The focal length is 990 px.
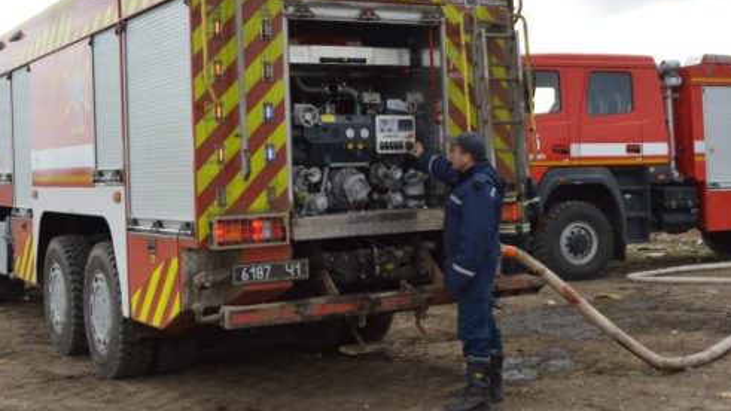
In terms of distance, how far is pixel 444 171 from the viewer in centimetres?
631

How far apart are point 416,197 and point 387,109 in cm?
65

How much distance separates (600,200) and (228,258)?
7898 millimetres

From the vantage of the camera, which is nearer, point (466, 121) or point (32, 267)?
point (466, 121)

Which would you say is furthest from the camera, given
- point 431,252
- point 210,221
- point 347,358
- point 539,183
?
point 539,183

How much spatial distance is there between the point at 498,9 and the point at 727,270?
7.07 m

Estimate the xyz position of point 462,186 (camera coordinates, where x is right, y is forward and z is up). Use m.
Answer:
(0.59, 6.00, 0.11)

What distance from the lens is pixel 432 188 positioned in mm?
6818

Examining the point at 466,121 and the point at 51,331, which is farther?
the point at 51,331

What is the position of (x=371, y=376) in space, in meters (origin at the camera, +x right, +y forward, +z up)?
(0.04, 7.38, -1.27)

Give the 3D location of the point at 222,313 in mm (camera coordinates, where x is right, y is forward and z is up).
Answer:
(-838, 5820, -633)

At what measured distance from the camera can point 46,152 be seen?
28.3 feet

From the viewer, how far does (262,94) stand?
597 centimetres

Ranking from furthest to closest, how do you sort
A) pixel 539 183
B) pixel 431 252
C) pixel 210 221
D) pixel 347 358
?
pixel 539 183
pixel 347 358
pixel 431 252
pixel 210 221

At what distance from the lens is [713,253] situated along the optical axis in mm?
15584

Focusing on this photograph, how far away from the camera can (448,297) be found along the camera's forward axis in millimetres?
6455

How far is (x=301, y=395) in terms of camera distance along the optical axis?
687cm

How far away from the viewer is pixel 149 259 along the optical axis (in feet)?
21.0

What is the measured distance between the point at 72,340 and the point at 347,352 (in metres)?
2.34

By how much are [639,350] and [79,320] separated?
14.8ft

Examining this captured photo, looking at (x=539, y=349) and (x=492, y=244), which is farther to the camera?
(x=539, y=349)

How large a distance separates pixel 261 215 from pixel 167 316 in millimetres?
881

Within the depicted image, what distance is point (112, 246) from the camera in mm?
7236
